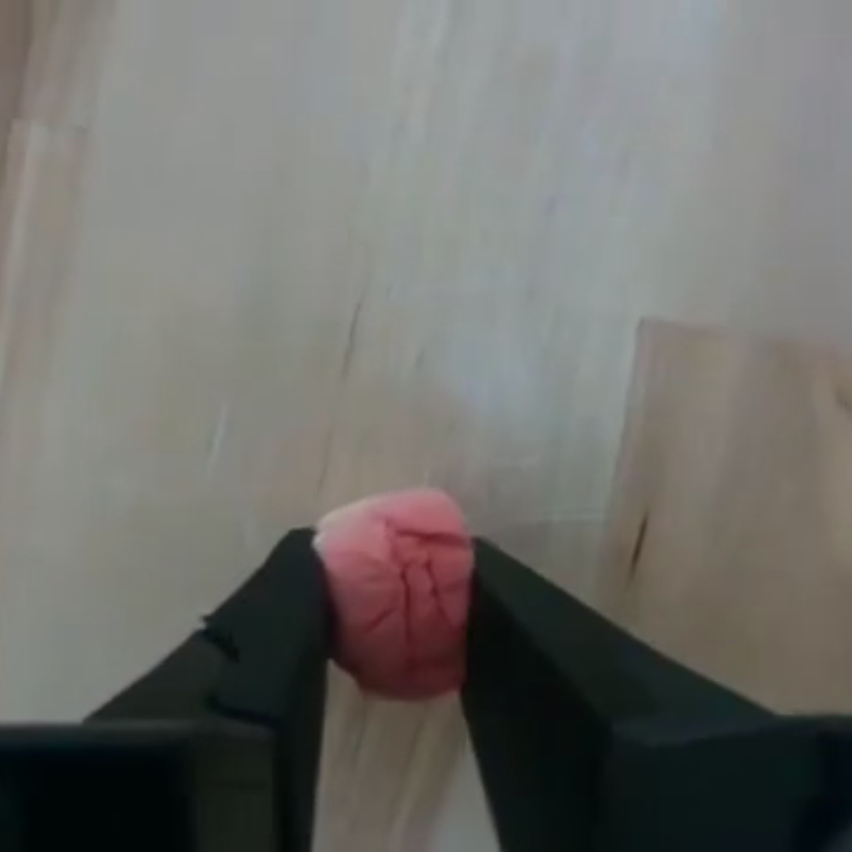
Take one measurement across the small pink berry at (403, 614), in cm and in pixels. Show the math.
Actual size ≈ 2.6 cm
Edge pixels: (385, 493), (417, 698)
Size in the image = √((417 - 385)² + (698 - 493)²) = 207 px
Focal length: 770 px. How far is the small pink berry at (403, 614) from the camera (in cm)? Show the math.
Depth = focal length × actual size / size in the image = 770 × 2.6 / 207 = 9.7 cm
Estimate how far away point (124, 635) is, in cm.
12.5
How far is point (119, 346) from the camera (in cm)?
12.7
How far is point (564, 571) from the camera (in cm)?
11.3
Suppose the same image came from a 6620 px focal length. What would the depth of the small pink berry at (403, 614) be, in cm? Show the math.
Depth = focal length × actual size / size in the image = 6620 × 2.6 / 207 = 83.1 cm
